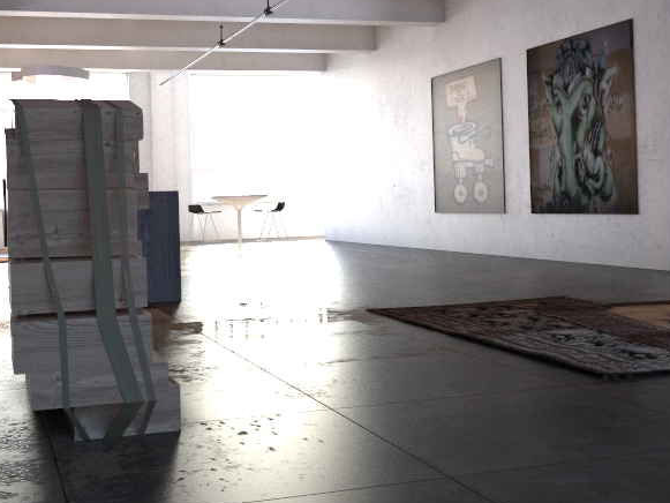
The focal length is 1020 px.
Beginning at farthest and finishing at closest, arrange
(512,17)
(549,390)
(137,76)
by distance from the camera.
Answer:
1. (137,76)
2. (512,17)
3. (549,390)

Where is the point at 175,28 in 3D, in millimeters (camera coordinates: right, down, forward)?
(-2670, -3739, 16918)

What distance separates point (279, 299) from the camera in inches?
346

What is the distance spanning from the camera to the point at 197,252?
17669 mm

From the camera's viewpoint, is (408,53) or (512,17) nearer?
(512,17)

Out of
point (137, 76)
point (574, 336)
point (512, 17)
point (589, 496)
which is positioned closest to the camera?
point (589, 496)

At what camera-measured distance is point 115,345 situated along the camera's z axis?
11.5ft

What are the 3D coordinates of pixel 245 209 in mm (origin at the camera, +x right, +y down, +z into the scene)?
(-2061, -968, 23342)

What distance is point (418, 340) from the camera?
6.02 meters

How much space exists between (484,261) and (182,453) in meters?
9.80

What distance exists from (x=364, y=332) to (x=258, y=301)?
2342 mm

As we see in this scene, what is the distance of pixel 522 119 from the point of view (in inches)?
523

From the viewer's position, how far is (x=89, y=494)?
3034mm

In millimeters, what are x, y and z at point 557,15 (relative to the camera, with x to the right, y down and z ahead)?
(2714, -2878, 12367)

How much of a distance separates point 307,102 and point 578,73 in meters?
12.4

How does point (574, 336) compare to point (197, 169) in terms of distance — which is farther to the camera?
point (197, 169)

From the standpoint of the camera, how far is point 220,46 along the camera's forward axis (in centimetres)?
1578

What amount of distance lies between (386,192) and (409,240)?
1.27 metres

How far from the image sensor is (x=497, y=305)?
7.68m

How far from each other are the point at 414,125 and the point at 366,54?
2576 mm

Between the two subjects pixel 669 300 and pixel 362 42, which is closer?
pixel 669 300

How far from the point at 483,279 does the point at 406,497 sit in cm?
739

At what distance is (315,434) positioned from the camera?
146 inches
